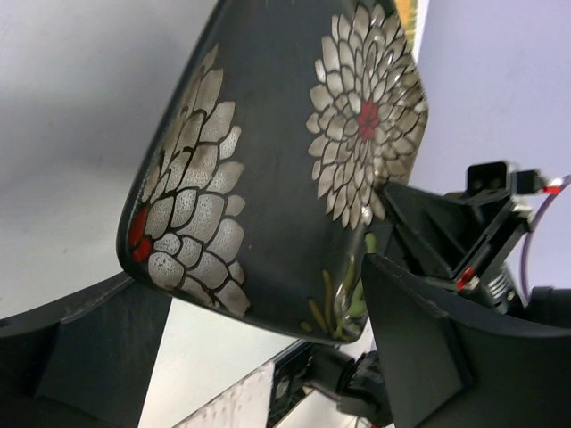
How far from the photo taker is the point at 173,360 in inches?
11.94

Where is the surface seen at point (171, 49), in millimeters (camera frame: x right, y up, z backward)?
(-74, 114, -231)

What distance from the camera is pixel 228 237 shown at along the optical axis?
129 millimetres

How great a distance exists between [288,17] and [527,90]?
0.623m

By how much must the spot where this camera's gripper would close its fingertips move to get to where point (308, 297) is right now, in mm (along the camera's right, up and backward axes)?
(19, -23, -30)

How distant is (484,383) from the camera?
62 mm

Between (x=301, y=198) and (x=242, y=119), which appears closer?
(x=242, y=119)

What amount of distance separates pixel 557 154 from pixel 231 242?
2.150ft

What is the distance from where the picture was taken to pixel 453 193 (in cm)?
31.5

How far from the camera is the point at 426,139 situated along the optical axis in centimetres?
68.1

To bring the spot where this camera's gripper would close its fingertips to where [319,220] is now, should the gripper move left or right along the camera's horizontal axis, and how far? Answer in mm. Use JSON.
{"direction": "right", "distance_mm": 25}

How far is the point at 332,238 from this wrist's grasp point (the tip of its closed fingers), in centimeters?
5.6

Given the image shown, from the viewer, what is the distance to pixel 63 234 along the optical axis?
204mm

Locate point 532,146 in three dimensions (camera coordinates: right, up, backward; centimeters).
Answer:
(42.5, 12.4, -58.6)

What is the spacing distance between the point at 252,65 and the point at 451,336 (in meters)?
0.105

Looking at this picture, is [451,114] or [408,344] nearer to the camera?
[408,344]

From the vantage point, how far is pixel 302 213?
16.7cm

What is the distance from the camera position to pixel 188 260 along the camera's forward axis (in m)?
0.112

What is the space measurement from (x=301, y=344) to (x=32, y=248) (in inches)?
14.88

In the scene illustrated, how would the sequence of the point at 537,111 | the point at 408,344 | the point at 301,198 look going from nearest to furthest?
1. the point at 408,344
2. the point at 301,198
3. the point at 537,111

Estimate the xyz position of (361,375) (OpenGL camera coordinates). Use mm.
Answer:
(108, -211, -468)

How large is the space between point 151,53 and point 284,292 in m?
0.174

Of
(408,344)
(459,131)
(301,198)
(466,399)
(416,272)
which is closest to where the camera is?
(466,399)

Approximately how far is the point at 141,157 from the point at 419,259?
208 mm

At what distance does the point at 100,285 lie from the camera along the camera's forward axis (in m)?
0.102

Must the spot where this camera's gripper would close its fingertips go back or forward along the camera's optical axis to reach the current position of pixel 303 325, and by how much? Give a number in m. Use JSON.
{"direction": "forward", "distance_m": 0.024}
